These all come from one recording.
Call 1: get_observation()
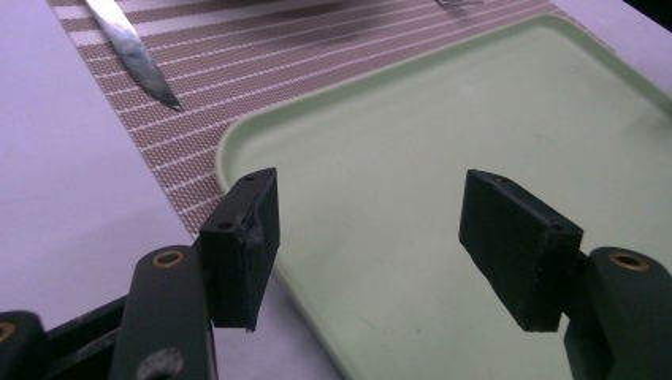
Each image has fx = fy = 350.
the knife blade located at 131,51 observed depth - 7.4 in.
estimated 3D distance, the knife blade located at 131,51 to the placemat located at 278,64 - 3.2 in.
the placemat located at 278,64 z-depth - 8.5 in.
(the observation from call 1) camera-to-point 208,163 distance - 6.5 in.
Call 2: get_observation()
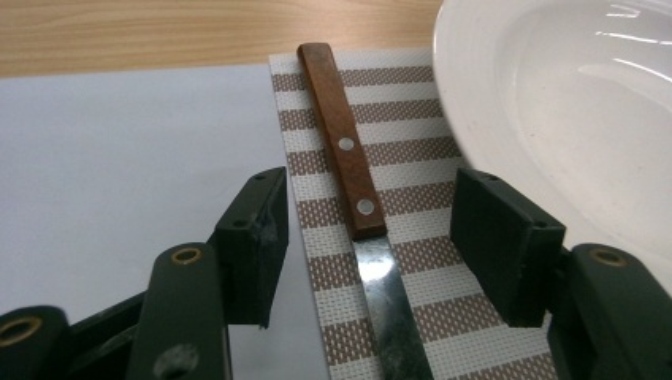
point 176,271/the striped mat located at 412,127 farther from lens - The striped mat located at 412,127.
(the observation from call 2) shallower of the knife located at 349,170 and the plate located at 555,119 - The knife.
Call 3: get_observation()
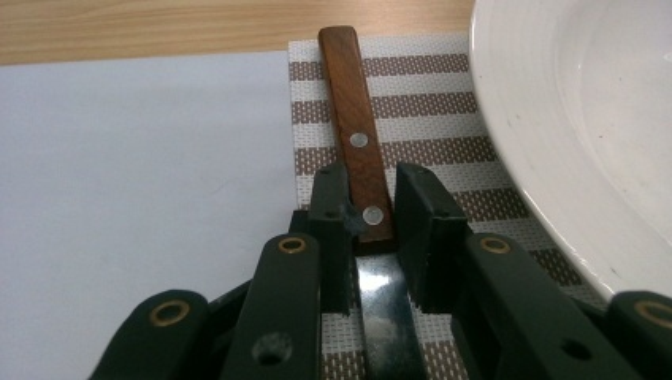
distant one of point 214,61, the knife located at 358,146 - Point 214,61.
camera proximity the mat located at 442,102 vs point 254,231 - Point 254,231.
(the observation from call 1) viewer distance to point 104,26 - 7.6 in.
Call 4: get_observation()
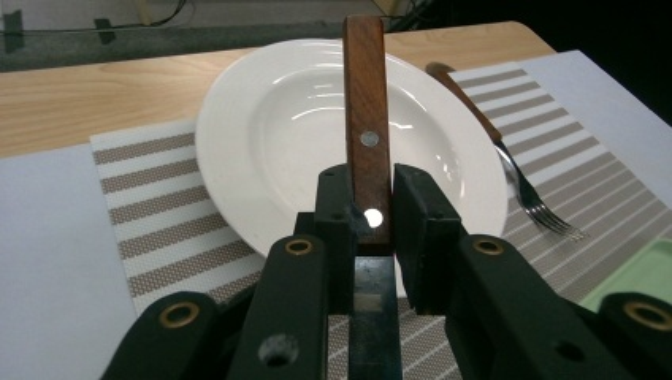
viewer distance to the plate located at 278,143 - 9.6 in.
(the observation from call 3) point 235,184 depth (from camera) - 4.7 in.
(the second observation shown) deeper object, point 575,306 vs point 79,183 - Point 79,183.
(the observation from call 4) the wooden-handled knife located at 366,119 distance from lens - 3.9 in.
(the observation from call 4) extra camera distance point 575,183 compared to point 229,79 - 3.6 in.
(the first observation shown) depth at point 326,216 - 6.5 in.
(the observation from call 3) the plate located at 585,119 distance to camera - 4.7 in.
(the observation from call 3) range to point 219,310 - 2.5 in.
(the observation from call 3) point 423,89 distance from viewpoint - 5.5 in.
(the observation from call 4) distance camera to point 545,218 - 11.4 in.
